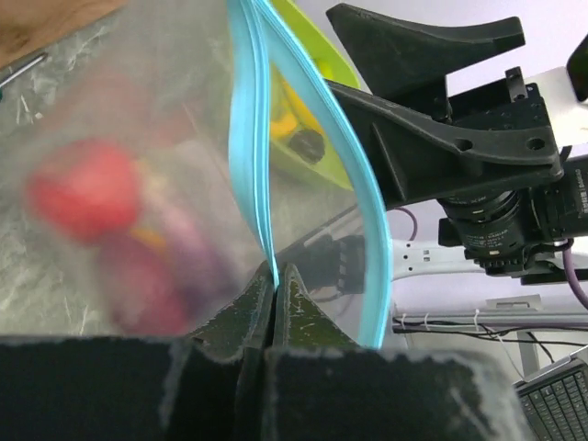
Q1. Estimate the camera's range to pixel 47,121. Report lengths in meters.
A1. 0.399 meters

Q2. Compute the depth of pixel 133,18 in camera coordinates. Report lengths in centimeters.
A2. 50.1 centimeters

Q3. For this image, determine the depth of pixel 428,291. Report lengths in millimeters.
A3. 889 millimeters

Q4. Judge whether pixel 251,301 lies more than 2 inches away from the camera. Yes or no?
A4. yes

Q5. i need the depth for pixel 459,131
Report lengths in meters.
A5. 0.198 meters

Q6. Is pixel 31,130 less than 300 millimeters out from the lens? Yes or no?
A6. no

